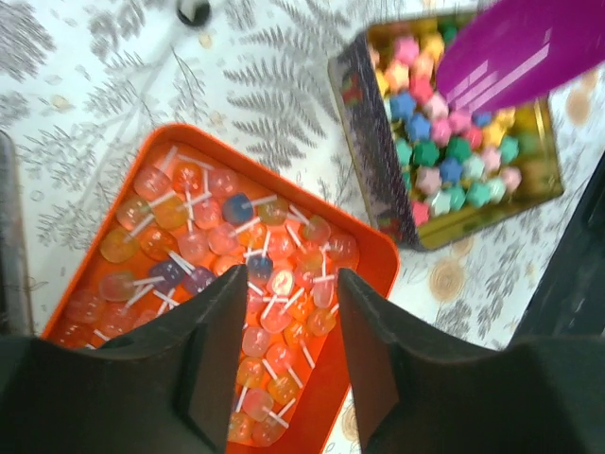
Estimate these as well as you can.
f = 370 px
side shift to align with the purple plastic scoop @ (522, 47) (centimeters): 11 right
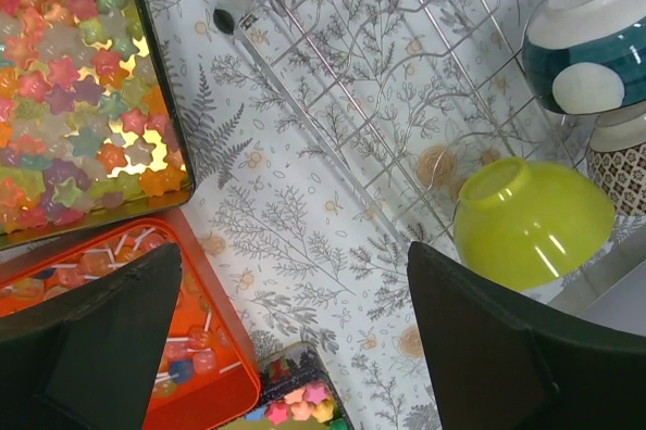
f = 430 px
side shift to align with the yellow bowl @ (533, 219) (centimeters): 16 right
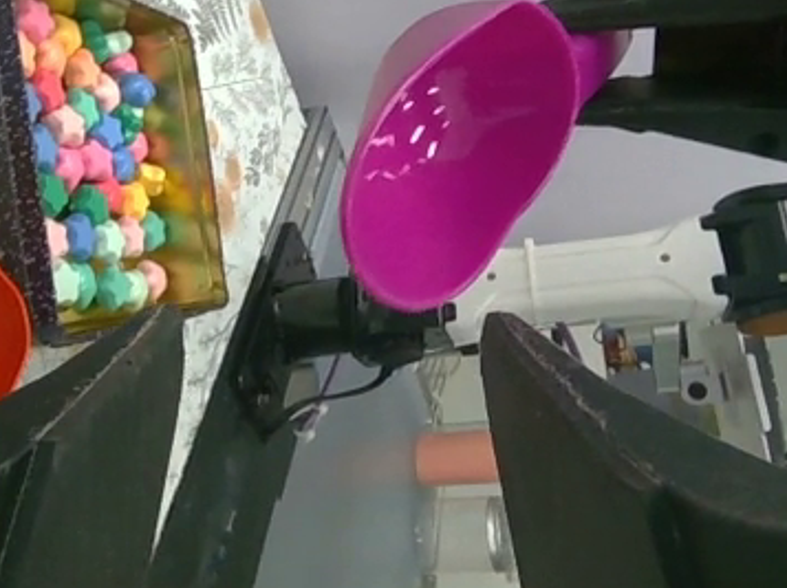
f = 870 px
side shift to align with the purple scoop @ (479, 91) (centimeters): 4 right
